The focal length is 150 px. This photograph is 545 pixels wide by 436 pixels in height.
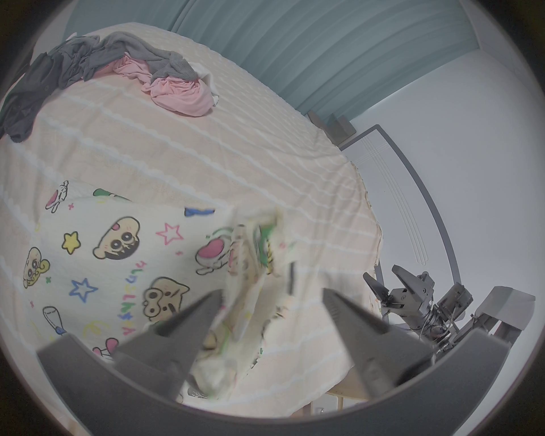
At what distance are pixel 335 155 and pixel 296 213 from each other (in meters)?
0.532

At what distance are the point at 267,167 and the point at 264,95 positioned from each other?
58.9 cm

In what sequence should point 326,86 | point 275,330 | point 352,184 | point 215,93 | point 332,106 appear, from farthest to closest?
point 332,106 → point 326,86 → point 352,184 → point 215,93 → point 275,330

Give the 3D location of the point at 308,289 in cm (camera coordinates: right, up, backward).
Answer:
(8.1, -15.8, -30.0)

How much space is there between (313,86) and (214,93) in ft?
3.720

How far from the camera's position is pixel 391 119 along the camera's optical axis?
878mm

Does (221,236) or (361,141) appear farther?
(361,141)

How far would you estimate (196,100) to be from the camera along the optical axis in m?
0.245

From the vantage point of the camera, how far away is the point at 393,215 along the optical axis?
2.452 ft

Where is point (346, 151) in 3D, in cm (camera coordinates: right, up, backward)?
(67.2, 59.5, -116.4)

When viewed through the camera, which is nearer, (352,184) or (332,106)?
(352,184)

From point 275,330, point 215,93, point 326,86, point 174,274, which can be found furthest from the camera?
point 326,86

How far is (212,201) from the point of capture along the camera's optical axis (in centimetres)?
23.7

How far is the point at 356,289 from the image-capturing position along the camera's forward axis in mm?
445

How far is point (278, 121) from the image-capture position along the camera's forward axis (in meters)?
0.594

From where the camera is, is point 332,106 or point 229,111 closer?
point 229,111

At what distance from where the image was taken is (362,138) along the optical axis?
1071 millimetres

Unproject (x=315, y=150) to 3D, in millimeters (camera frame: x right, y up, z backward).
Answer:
(223, 345, -695)

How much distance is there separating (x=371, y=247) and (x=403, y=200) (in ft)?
1.576

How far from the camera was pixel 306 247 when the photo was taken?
0.359m

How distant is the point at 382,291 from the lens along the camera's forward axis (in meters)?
0.237

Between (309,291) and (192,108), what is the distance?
1.576 feet

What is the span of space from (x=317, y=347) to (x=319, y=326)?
0.049 metres
